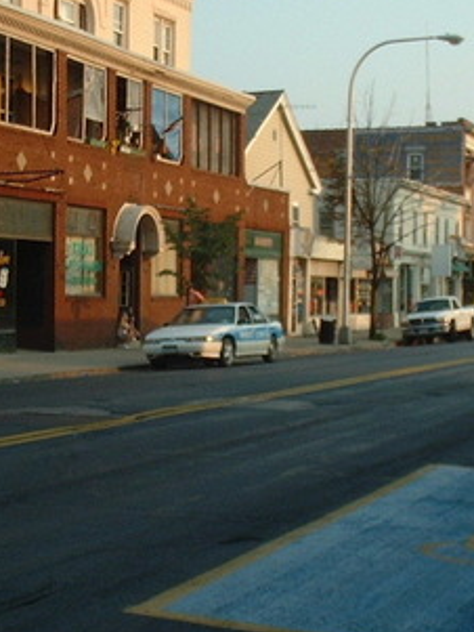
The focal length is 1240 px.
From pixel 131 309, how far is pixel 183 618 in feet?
99.2

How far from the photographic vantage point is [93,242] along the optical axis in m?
34.1

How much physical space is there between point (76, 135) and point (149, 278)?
5.46m

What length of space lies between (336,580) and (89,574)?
144 cm

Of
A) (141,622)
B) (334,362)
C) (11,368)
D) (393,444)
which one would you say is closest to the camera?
(141,622)

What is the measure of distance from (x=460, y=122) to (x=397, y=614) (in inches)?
2870

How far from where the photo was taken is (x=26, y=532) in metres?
8.41

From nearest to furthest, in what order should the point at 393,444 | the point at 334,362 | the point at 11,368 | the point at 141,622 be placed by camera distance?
the point at 141,622
the point at 393,444
the point at 11,368
the point at 334,362

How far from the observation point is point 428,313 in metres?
46.8

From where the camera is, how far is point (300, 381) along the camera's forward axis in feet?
74.3

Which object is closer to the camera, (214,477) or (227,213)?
(214,477)

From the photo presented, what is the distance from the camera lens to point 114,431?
46.8ft

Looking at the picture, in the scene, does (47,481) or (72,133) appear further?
(72,133)

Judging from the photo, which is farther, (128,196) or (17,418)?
(128,196)

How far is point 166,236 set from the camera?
37223 millimetres

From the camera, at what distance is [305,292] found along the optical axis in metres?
50.2

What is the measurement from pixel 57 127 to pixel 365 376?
12476 millimetres

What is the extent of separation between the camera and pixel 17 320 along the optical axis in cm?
3248

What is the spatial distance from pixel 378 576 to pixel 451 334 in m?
41.6

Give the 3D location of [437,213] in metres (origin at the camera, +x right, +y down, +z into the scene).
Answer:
(11.29, -5.79, 69.49)

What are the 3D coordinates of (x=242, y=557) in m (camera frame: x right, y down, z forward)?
(0.03, 1.51, 7.73)

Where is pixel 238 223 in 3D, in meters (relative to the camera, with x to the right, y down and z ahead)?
(0.04, -3.02, 40.50)

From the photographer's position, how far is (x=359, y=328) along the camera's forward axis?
56.5m
